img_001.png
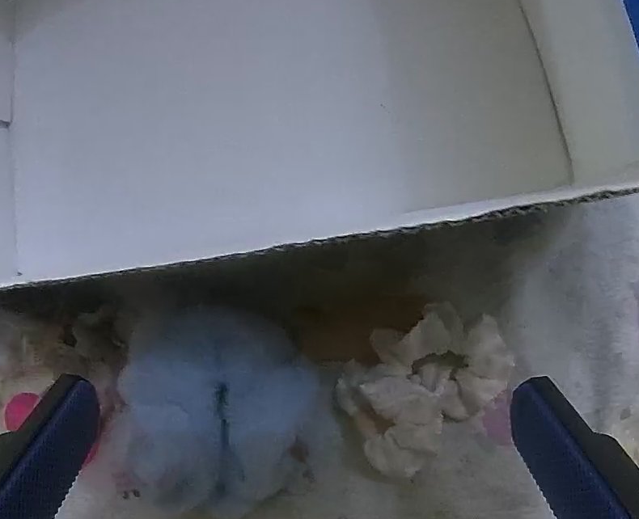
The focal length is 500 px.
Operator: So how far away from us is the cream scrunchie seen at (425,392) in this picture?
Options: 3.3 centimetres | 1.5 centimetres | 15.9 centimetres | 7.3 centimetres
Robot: 15.9 centimetres
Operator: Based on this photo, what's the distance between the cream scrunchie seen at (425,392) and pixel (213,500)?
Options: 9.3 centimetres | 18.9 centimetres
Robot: 9.3 centimetres
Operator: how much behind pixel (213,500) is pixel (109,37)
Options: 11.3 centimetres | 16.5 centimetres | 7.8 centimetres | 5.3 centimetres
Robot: 7.8 centimetres
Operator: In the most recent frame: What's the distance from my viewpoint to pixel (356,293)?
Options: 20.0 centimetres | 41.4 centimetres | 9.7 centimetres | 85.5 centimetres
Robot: 20.0 centimetres
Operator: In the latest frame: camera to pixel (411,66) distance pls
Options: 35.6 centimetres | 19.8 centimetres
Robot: 19.8 centimetres
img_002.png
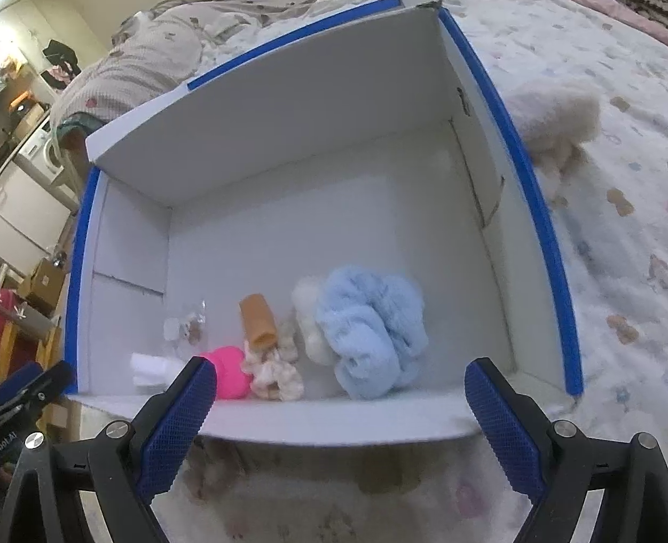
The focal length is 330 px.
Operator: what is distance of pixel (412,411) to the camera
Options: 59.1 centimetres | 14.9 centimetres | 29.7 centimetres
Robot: 14.9 centimetres
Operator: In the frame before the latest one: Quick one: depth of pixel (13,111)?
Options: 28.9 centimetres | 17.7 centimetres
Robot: 28.9 centimetres
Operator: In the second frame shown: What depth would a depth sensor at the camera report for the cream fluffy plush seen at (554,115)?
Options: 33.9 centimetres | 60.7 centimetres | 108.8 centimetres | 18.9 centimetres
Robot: 18.9 centimetres
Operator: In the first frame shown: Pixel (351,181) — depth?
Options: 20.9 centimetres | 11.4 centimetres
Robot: 20.9 centimetres
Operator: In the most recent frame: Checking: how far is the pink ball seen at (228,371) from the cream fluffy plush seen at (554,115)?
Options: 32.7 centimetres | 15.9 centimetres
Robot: 32.7 centimetres
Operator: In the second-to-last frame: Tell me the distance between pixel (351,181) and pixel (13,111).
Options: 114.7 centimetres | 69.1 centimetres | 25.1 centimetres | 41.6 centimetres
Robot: 25.1 centimetres
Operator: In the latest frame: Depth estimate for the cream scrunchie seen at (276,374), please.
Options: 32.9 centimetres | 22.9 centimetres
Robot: 22.9 centimetres
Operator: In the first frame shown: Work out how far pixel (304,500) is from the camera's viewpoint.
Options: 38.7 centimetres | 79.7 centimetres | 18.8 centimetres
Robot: 18.8 centimetres
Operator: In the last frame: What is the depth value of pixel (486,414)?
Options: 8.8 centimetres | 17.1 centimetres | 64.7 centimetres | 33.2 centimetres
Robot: 8.8 centimetres
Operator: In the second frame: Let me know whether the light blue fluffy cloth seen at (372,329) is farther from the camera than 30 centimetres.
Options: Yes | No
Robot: No
